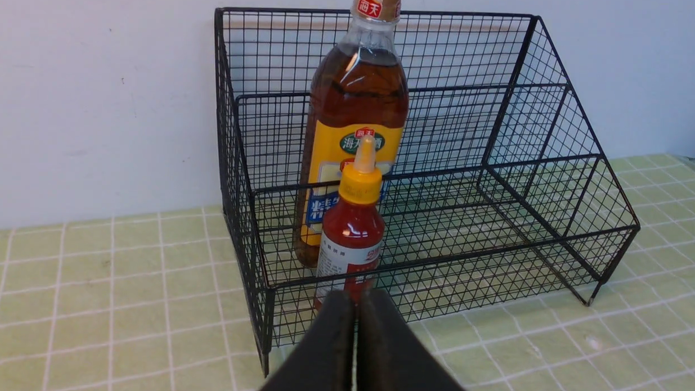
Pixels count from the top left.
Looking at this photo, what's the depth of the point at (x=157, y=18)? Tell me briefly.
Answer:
46.4 cm, roughly.
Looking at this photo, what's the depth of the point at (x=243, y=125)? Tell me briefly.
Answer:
56.1 cm, roughly.
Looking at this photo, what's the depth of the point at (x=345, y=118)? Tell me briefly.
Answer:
39.0 cm, roughly.
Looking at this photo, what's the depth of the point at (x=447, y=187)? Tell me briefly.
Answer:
67.5 cm, roughly.
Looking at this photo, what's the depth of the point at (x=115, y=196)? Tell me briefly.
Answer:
56.4 cm, roughly.
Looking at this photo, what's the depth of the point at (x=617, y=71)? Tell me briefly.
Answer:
72.6 cm, roughly.
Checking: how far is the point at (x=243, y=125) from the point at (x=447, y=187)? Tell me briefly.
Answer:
Roughly 28.0 cm in a straight line.
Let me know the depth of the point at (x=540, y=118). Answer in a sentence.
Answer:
The camera is 71.6 cm from the point at (x=540, y=118).
